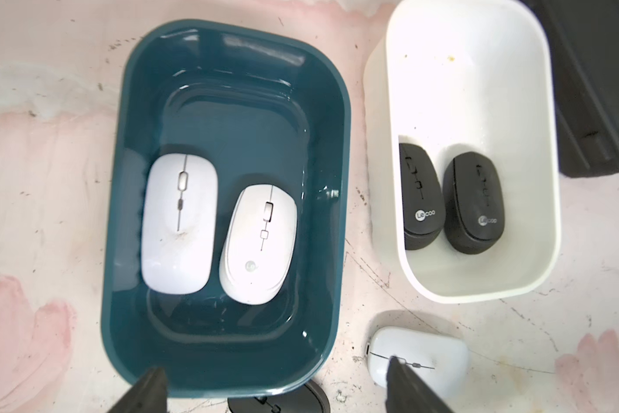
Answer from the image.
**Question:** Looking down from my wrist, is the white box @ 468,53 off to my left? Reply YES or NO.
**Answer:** NO.

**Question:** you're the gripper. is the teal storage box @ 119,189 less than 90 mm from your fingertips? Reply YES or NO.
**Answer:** NO.

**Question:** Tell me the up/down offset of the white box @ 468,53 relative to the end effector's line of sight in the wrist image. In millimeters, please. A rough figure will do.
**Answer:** up: 93

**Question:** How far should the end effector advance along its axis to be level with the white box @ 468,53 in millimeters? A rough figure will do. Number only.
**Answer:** 290

